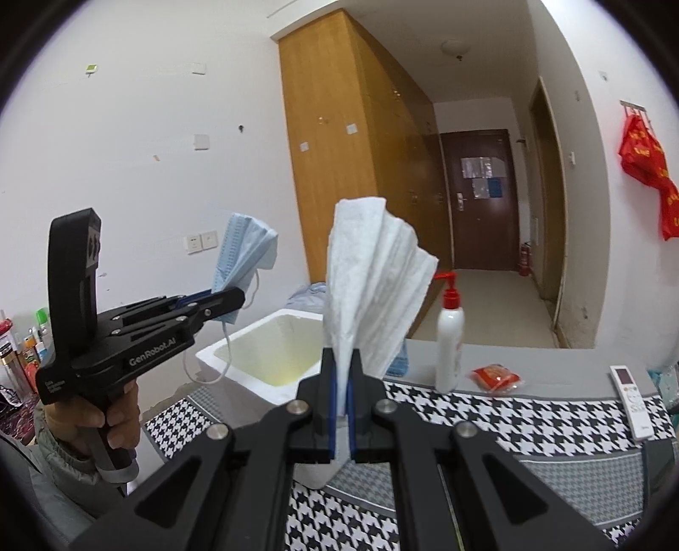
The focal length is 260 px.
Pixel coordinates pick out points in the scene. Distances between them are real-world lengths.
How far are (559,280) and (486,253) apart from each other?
4.774 ft

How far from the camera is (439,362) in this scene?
0.377 metres

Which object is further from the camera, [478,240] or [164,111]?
[478,240]

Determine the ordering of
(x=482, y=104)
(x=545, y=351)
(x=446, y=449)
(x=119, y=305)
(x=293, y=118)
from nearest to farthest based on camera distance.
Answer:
(x=446, y=449) < (x=545, y=351) < (x=119, y=305) < (x=293, y=118) < (x=482, y=104)

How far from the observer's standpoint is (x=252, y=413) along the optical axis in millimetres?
242

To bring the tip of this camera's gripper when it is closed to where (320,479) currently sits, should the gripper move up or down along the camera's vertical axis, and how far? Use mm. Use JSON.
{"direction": "down", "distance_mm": 188}

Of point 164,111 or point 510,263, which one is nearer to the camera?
point 164,111

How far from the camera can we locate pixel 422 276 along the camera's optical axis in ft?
0.482

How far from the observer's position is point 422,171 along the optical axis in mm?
2220

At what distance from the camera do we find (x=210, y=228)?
1.175 m

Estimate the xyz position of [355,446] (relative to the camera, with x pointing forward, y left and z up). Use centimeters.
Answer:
(6.6, -0.5, -4.6)

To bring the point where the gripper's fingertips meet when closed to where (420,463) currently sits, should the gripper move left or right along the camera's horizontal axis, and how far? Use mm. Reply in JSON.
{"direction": "right", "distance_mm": 19}

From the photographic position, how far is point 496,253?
3.242 meters

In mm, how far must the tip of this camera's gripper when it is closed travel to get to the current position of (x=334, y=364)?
22

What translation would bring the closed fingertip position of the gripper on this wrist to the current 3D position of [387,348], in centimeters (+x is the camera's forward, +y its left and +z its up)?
(0.2, -2.4, 0.6)

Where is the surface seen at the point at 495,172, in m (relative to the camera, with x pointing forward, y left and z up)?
(2.876, -2.151, 1.615)

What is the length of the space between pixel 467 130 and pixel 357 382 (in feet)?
13.190

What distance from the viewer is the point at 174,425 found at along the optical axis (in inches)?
14.28

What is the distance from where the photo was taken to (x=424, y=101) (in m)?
2.536

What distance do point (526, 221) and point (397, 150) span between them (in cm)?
248.5

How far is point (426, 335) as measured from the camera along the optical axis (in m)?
2.020

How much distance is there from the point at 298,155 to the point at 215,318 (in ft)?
5.435

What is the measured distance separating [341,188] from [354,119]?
442 mm

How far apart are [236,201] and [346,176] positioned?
2.146 ft

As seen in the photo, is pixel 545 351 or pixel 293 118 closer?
pixel 545 351

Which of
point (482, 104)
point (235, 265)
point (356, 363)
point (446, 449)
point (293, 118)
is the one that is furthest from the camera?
point (482, 104)

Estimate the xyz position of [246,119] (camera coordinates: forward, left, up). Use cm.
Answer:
(124.9, 56.2, 101.9)
